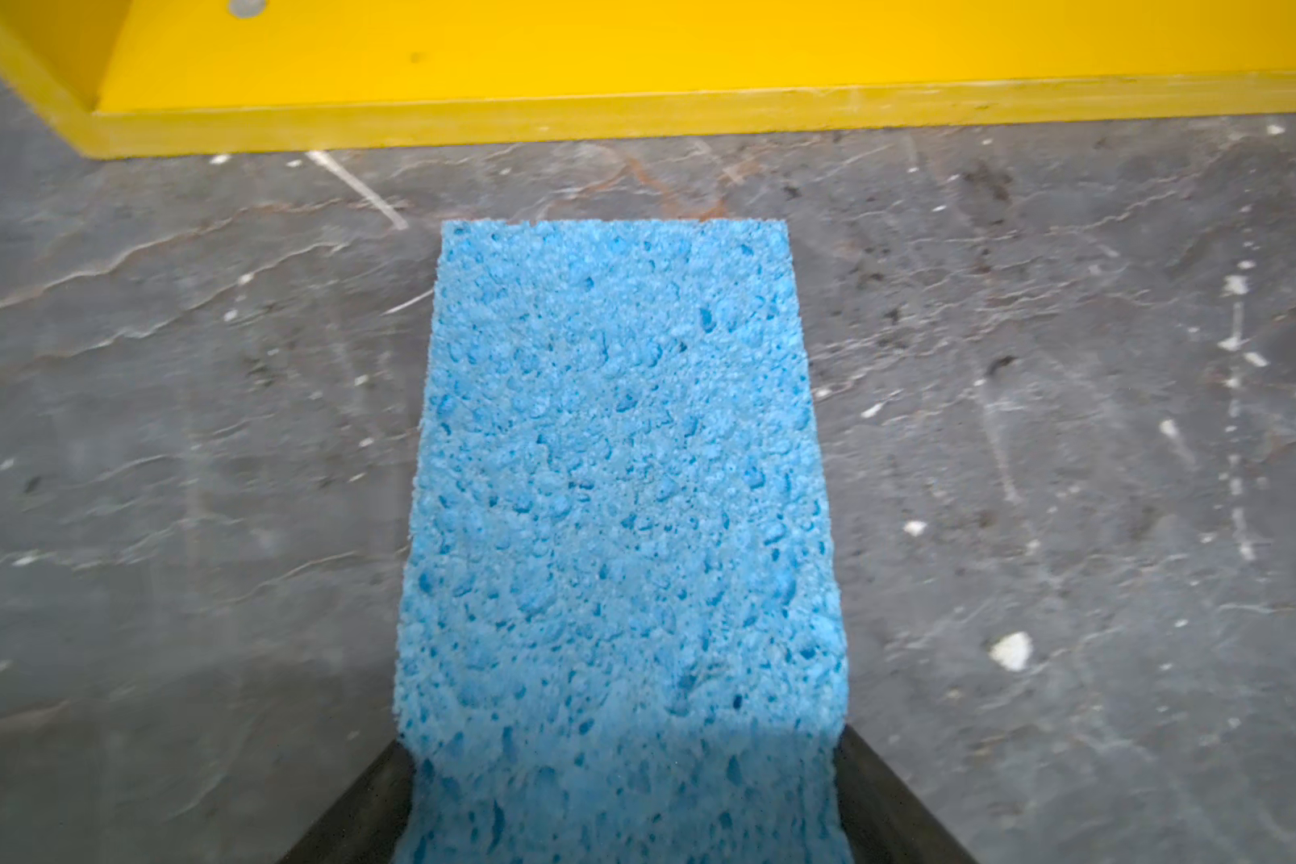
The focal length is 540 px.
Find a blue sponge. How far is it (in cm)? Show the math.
Pixel: (622, 670)
Opposite edges: (404, 586), (835, 585)
Apparent span = √((835 - 404)² + (586 - 585)²) = 431 px
Actual span ≈ 7.4 cm
Depth = focal length × actual span / apparent span = 540 × 7.4 / 431 = 9.3 cm
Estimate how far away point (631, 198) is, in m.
0.141
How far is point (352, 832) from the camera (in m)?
0.071
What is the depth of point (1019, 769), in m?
0.099
